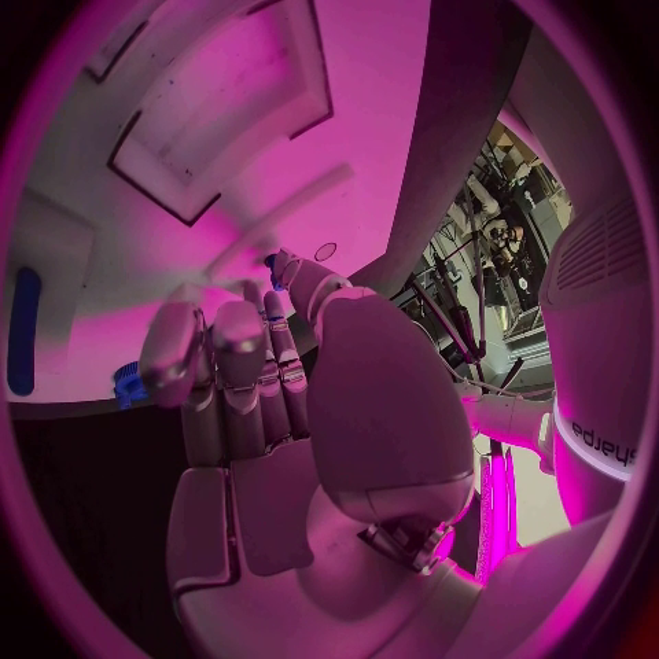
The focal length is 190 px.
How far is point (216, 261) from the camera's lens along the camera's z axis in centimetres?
10.6

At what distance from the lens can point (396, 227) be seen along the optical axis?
20.7 centimetres

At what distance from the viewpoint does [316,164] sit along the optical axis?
85mm

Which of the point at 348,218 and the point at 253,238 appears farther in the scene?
the point at 348,218

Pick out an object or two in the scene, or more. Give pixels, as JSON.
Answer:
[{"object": "board", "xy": [179, 125]}]

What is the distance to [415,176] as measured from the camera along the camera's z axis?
13.7cm

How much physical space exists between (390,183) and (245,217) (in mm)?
116

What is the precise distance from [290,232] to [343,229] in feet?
0.18

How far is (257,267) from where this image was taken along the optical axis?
0.13 metres

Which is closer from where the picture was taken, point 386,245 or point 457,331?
point 386,245

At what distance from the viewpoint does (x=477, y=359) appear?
1.879ft

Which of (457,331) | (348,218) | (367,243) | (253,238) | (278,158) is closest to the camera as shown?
(278,158)

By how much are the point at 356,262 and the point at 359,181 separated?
119 mm

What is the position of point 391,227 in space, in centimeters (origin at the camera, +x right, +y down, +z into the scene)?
(8.1, -9.8, 20.1)

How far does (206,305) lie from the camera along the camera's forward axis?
0.13 meters

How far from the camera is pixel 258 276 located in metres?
0.14

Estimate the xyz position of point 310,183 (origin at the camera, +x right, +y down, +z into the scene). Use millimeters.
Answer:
(-8, -68, 95)

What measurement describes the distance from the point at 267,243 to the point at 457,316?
75.5 centimetres
